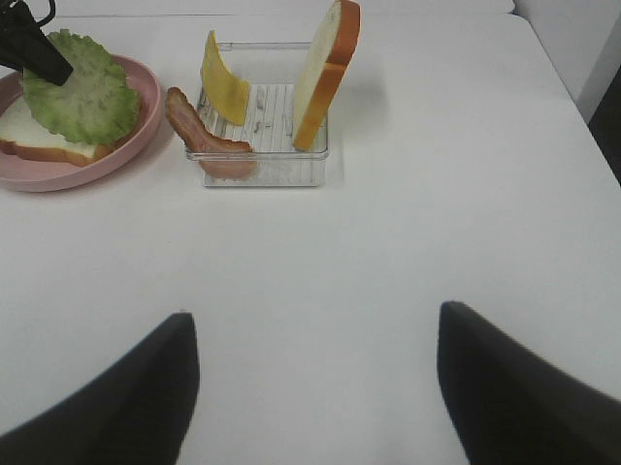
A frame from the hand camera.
### Checking alignment with the slice at (335, 39): does the arm go left or right?
Right

### wrist camera vertical offset from the gripper axis to the slice at (335, 39)
Up 2.5 inches

### Tell me the along-axis distance from the gripper's tips to the slice at (335, 39).
12.9 inches

